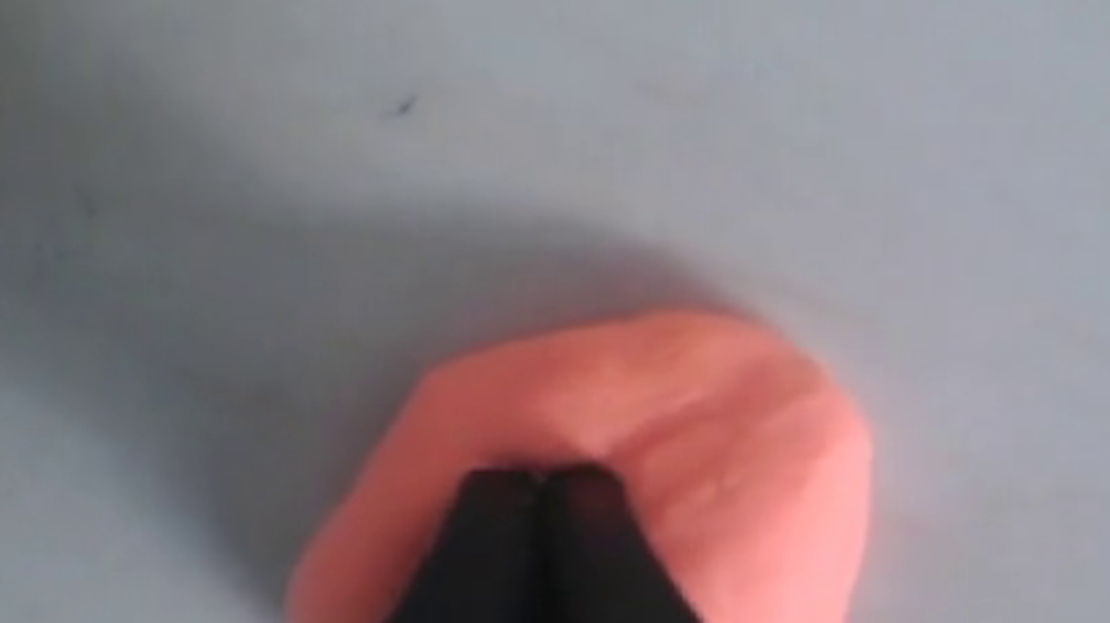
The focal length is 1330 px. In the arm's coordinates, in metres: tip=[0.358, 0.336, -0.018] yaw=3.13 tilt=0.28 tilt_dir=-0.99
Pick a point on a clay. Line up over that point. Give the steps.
Clay: pixel (737, 445)
Where the gripper would land: (555, 555)
Error right in the picture ≈ 0.016 m
Error up in the picture ≈ 0.013 m
Picture right, in the arm's axes = (cos(yaw), sin(yaw)) = (cos(3.13), sin(3.13)) = (-1.000, 0.012)
Picture up, in the arm's axes = (-sin(yaw), cos(yaw)) = (-0.012, -1.000)
Move = error right × picture right + error up × picture up = 0.016 × (-1.000, 0.012) + 0.013 × (-0.012, -1.000) = (-0.016, -0.013) m
New position = tip + move = (0.358, 0.336) + (-0.016, -0.013) = (0.342, 0.323) m
Distance to move = √((-0.016)² + (-0.013)²) = 0.021 m
Lined up before the move (within 0.02 m)? 0.021 ≥ 0.02, so no
